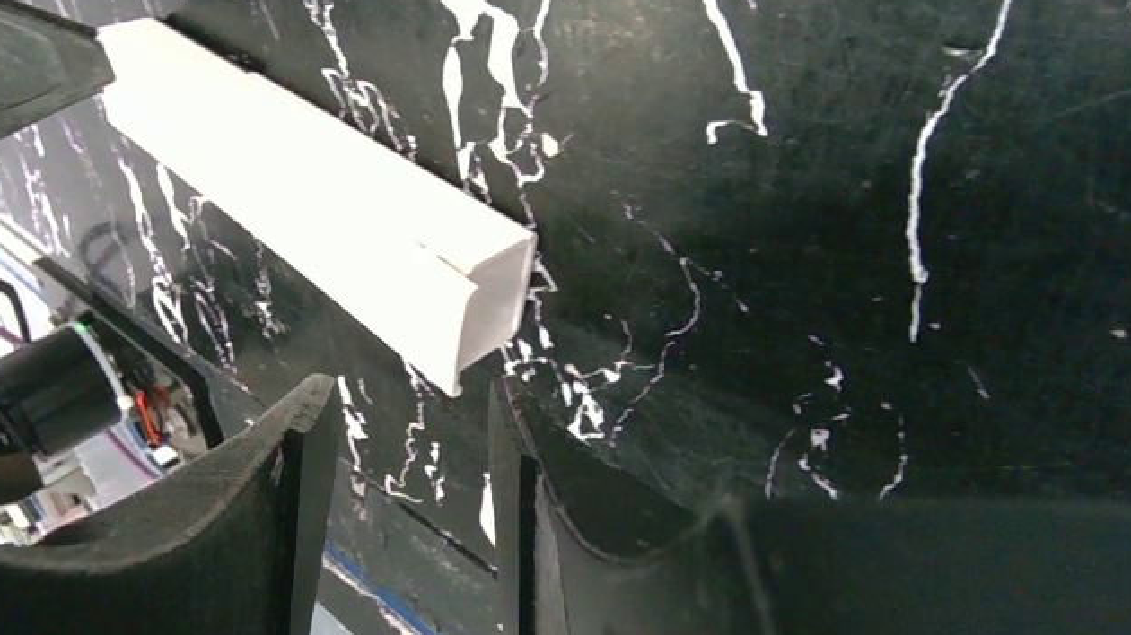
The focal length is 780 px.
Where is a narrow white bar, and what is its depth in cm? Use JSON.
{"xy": [408, 252], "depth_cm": 16.1}
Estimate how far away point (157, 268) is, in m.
0.342
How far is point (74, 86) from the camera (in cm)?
21.6
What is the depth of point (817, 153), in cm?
11.6
